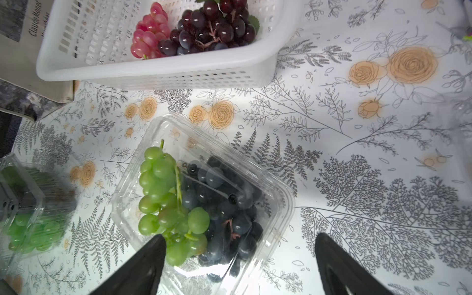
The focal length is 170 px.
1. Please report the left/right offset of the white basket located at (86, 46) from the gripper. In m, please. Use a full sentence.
Compared with the fingertips, the white basket located at (86, 46) sits off to the side by 0.244 m to the left.
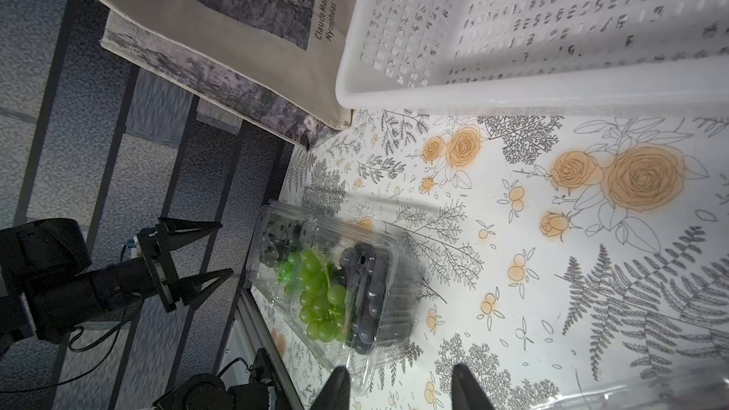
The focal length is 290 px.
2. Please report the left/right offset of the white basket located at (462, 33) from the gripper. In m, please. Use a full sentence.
Compared with the fingertips, the white basket located at (462, 33) sits off to the side by 0.070 m to the right.
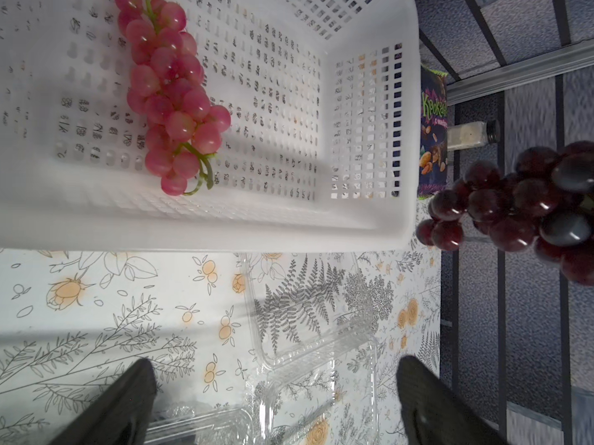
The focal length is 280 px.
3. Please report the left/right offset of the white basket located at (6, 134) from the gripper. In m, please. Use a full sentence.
Compared with the fingertips, the white basket located at (6, 134) sits off to the side by 0.161 m to the left.
